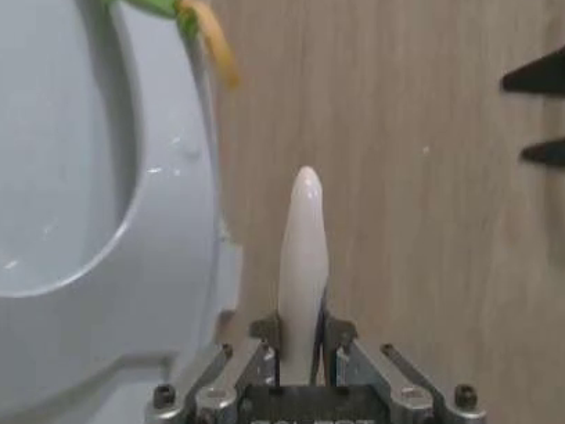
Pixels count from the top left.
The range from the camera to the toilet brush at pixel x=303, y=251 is eight inches.
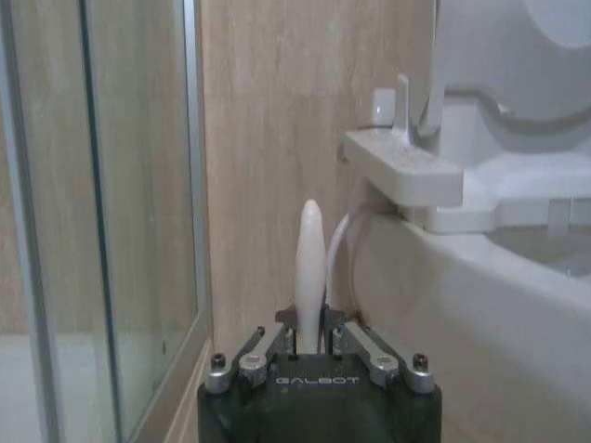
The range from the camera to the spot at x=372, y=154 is fourteen inches.
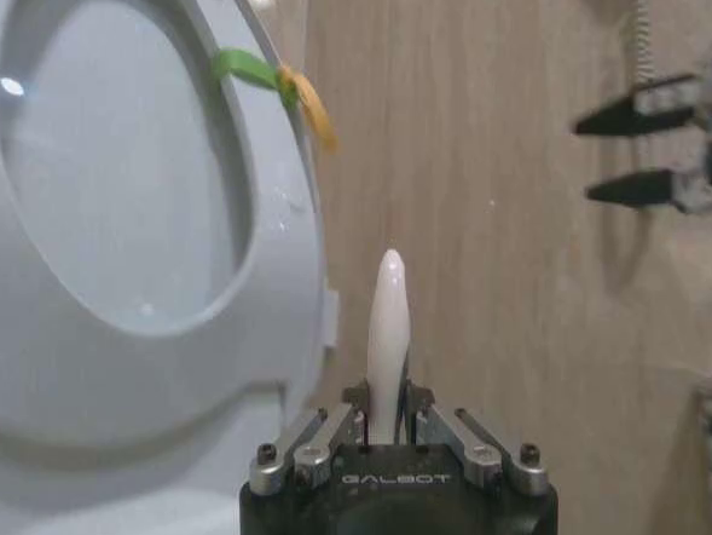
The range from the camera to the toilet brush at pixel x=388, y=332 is eight inches.
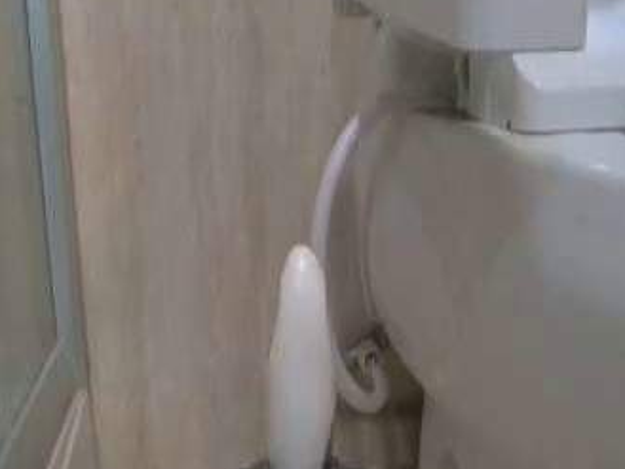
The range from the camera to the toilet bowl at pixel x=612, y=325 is thirteen inches.
